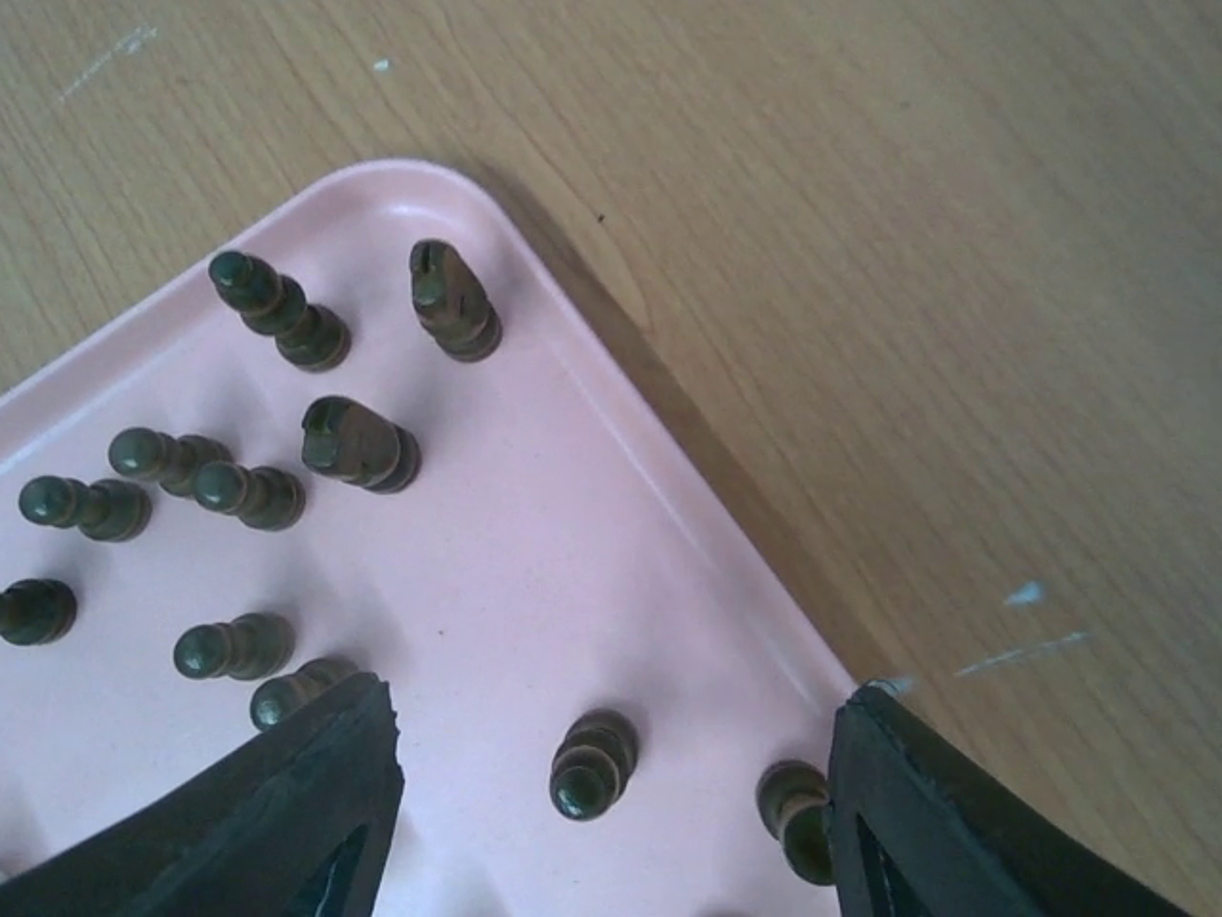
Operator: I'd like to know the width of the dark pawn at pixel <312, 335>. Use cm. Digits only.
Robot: 1.4
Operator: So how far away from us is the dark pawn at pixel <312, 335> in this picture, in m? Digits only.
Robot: 0.175
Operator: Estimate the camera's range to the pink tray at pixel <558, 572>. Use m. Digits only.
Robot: 0.173
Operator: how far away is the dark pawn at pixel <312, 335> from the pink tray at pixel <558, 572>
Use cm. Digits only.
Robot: 8.0
